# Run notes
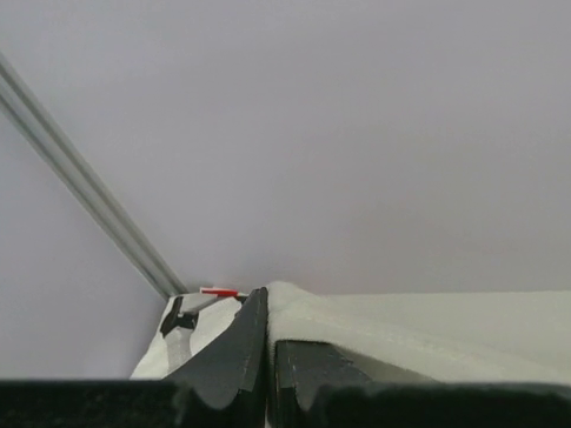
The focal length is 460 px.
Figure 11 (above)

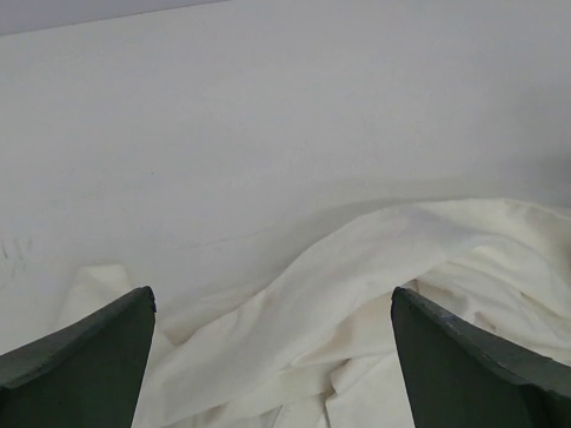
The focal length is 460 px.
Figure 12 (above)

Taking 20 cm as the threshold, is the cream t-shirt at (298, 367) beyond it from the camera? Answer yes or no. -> yes
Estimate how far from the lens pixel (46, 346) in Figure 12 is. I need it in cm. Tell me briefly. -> Approximately 9 cm.
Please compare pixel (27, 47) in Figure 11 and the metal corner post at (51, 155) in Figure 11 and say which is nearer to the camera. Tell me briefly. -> Pixel (27, 47) in Figure 11 is the nearer one.
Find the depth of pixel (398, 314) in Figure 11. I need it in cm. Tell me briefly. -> The depth is 65 cm.
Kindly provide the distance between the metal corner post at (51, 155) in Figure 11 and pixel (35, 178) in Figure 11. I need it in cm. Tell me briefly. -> ~3 cm
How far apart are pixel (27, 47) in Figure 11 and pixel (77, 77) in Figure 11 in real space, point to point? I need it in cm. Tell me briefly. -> 6 cm
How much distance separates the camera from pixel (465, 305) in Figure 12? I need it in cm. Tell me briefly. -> That's 28 cm.
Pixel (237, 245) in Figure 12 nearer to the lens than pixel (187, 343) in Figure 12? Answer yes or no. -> no
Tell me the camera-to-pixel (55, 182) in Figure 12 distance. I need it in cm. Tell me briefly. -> Somewhere near 39 cm.
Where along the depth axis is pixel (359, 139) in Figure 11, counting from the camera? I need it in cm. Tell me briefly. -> It's about 50 cm away.
